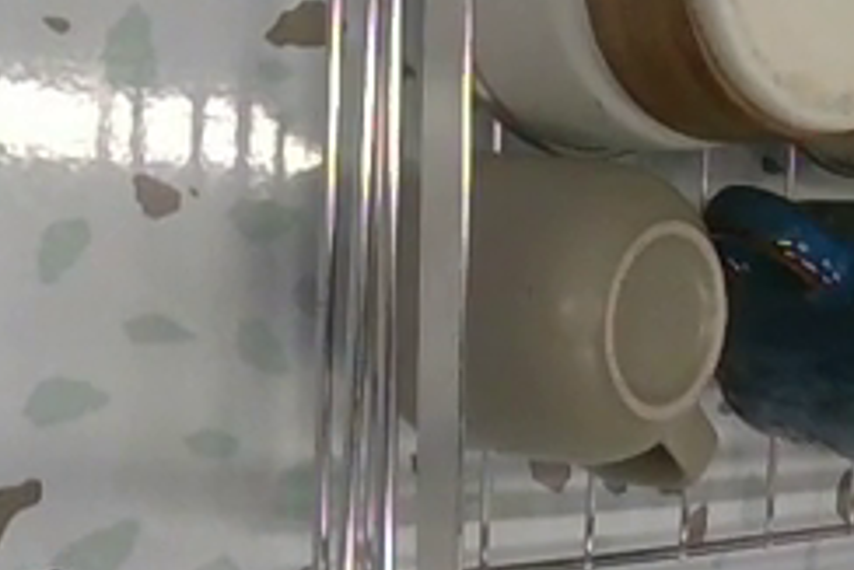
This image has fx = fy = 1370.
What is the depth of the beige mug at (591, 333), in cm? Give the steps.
Actual size ≈ 6.1 cm
Endpoints: (578, 467), (608, 160)
Size in the image = √((608 − 578)² + (467 − 160)²) = 308 px
Distance from the camera = focal length × actual size ÷ size in the image = 1370 × 6.1 ÷ 308 = 27.1 cm
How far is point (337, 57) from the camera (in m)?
0.313
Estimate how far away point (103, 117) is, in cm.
28.7
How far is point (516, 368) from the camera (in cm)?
26.2
